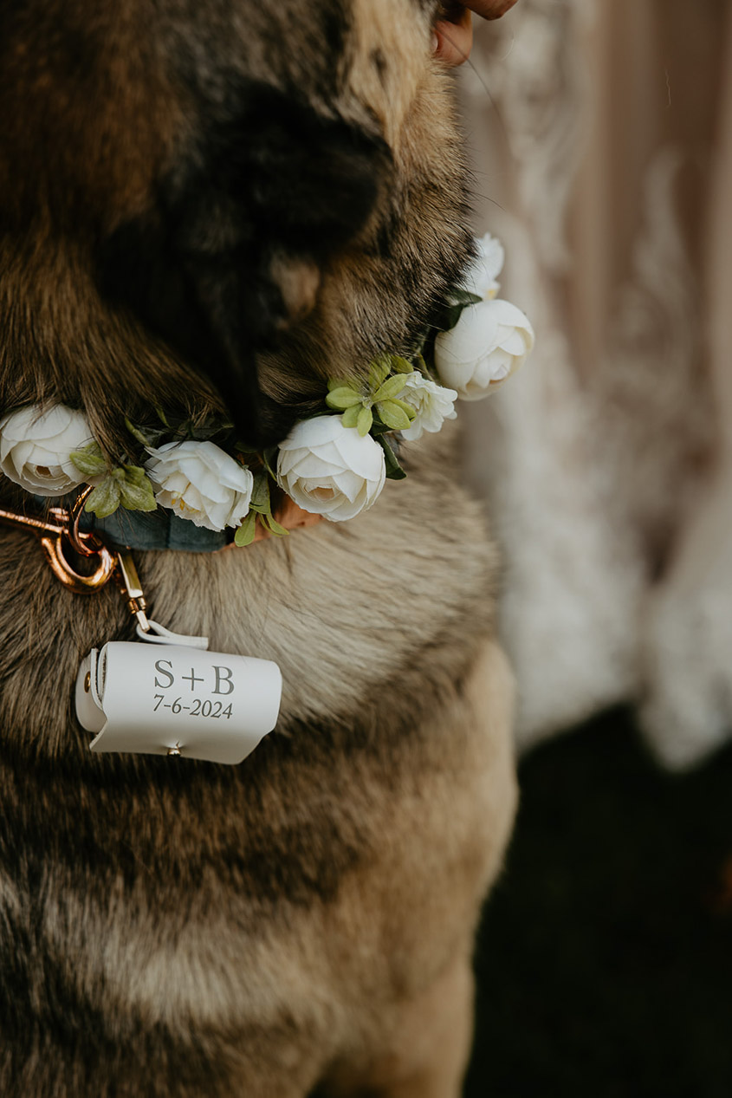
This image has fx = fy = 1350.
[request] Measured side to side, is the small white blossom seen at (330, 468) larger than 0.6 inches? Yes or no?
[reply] yes
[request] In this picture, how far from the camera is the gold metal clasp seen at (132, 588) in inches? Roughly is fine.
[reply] 18 inches
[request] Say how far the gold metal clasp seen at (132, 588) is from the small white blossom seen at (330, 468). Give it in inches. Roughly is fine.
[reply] 3 inches
